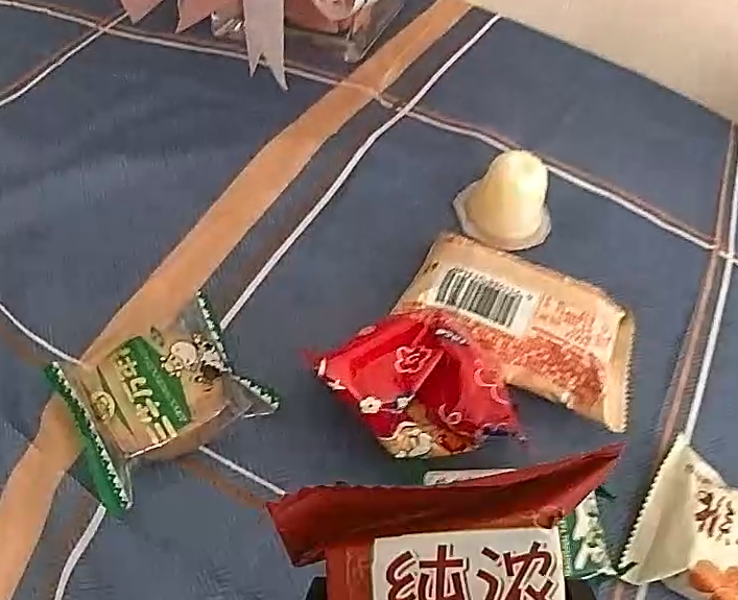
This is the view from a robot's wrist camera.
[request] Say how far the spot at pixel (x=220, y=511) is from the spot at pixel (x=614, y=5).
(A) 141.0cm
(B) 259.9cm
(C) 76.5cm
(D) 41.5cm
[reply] (D) 41.5cm
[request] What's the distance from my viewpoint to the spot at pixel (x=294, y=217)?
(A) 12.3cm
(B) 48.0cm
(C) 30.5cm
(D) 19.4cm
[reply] (C) 30.5cm
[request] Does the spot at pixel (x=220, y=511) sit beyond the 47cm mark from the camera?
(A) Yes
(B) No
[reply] (B) No
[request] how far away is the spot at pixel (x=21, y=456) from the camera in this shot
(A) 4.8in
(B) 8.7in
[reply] (B) 8.7in
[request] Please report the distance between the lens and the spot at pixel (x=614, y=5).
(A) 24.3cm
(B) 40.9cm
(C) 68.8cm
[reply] (B) 40.9cm
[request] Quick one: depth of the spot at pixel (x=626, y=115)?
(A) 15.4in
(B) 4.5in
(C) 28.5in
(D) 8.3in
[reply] (A) 15.4in
